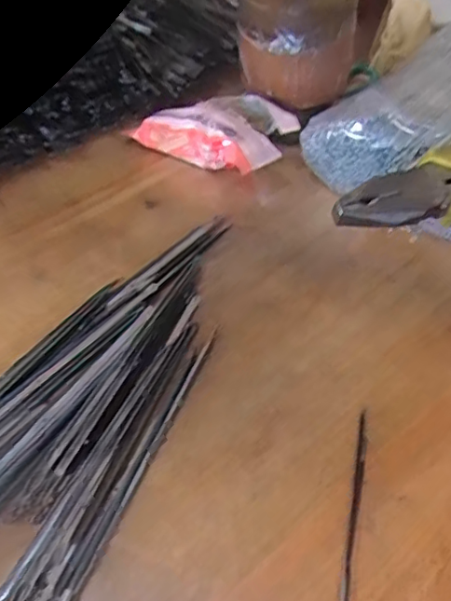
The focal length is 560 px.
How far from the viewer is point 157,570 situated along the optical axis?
251 mm

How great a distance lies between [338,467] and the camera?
0.28 m

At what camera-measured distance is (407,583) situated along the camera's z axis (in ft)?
0.80

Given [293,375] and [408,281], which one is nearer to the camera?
[293,375]

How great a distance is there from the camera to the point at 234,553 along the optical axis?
25.2 centimetres

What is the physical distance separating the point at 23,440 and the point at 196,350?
4.13 inches

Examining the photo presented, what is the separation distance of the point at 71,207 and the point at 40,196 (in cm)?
3.3

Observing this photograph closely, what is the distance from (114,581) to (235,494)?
0.224 feet

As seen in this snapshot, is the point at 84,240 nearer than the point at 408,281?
No

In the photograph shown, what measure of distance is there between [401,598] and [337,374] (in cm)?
12.6

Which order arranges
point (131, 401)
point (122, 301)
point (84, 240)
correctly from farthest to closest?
point (84, 240) → point (122, 301) → point (131, 401)

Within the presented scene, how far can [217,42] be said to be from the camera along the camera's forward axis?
0.51 m

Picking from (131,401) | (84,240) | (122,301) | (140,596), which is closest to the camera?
(140,596)

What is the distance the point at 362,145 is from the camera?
0.38m

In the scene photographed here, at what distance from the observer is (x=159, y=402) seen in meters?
0.31

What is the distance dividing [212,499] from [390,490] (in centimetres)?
9.2

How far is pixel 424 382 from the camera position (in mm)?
317

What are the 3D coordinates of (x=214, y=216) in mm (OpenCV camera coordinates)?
(-7, -60, 420)

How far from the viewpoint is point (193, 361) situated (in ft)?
1.08

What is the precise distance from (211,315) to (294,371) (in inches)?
2.57

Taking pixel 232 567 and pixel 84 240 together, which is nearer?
pixel 232 567

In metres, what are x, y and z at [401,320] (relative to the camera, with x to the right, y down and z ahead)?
(0.112, 0.013, 0.345)

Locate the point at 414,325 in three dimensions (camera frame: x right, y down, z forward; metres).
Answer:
(0.119, 0.016, 0.341)
